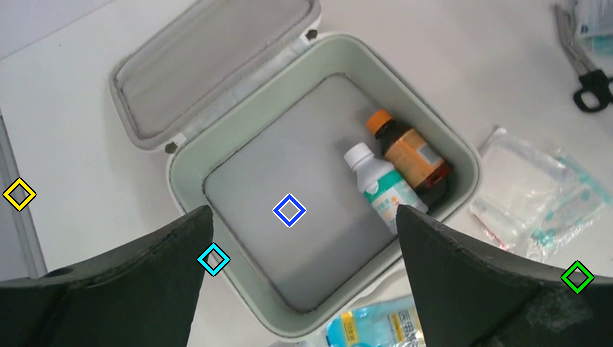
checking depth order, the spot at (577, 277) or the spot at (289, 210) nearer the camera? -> the spot at (577, 277)
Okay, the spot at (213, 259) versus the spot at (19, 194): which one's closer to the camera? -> the spot at (213, 259)
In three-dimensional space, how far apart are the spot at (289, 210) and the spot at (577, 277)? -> ~12.4 inches
